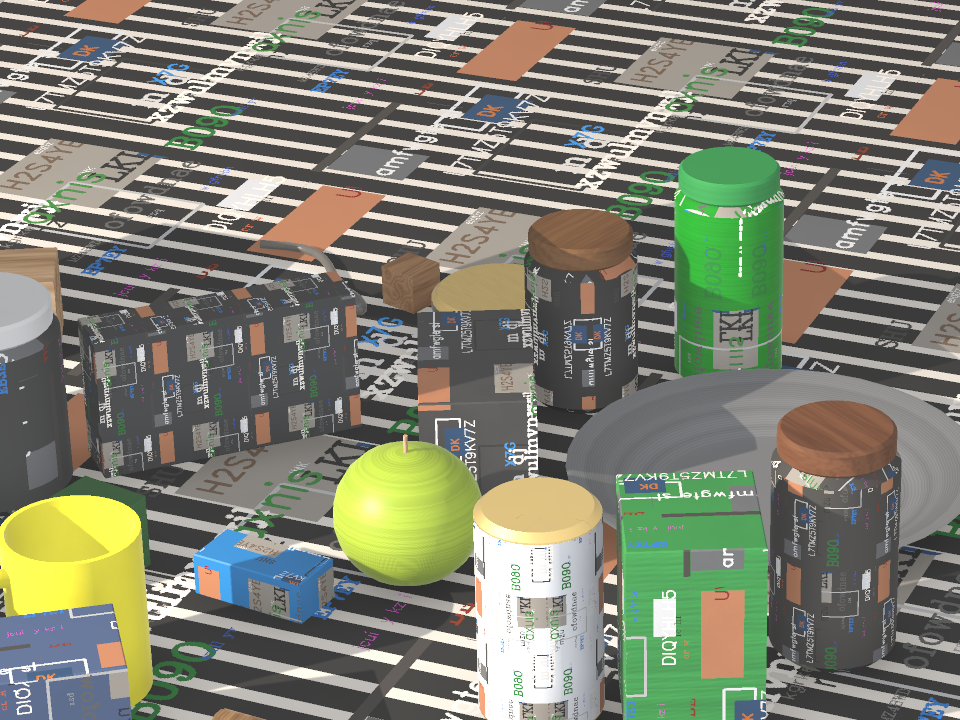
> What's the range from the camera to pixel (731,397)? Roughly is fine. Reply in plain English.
That's 7 feet.
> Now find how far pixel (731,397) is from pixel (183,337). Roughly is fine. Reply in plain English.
I get 1 foot.
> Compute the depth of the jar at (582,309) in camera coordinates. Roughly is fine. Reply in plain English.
I'd estimate 7 feet.
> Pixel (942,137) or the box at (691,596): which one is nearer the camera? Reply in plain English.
Closer: the box at (691,596)
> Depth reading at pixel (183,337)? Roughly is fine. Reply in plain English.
Roughly 7 feet.
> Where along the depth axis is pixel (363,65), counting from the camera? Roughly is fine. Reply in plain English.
That's 9 feet.
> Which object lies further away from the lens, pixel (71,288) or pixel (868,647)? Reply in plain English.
The farther one is pixel (71,288).
